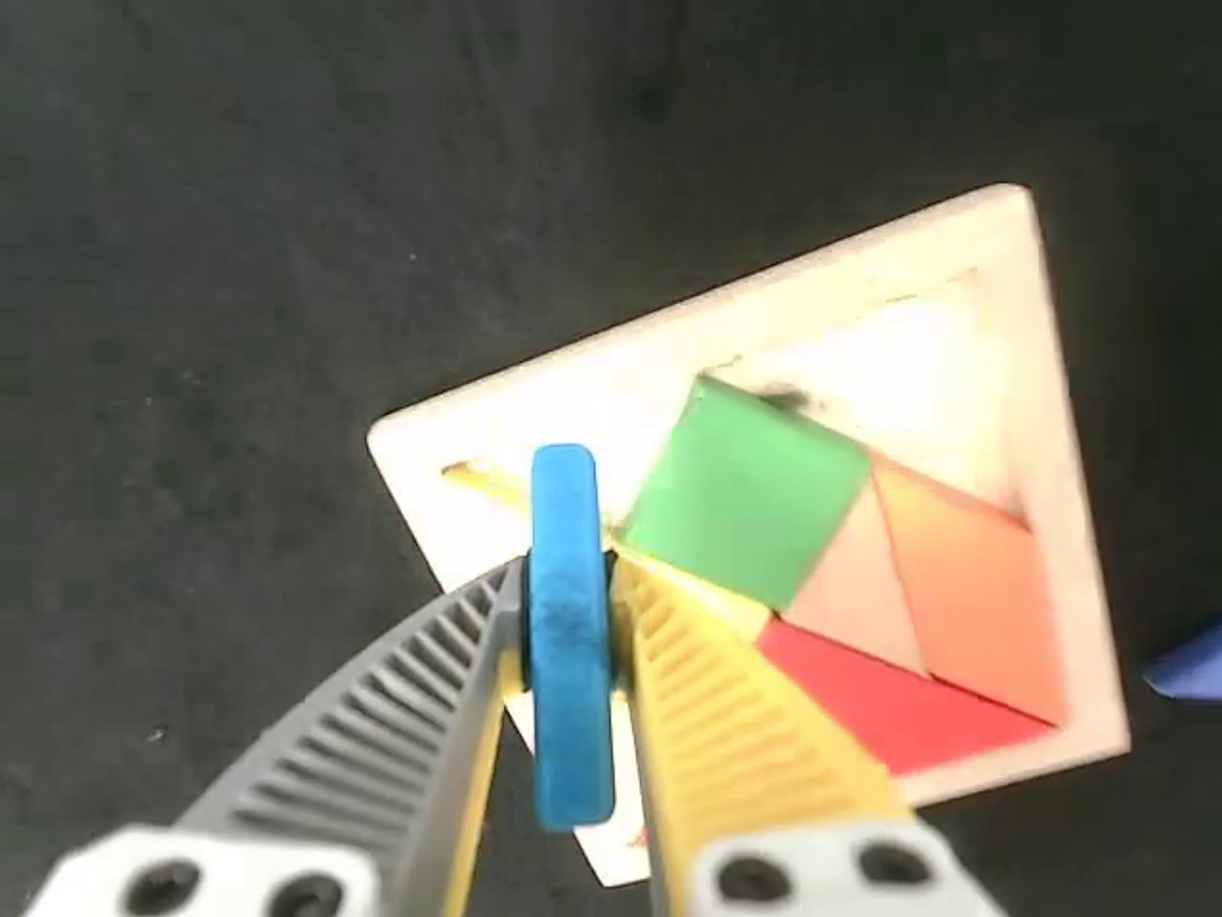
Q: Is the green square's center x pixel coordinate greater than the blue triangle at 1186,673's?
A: no
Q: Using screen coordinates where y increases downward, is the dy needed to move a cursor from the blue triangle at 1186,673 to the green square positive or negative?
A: negative
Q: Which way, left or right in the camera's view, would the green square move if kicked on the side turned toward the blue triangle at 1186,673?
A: left
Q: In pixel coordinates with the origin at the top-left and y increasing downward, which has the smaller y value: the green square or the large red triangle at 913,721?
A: the green square
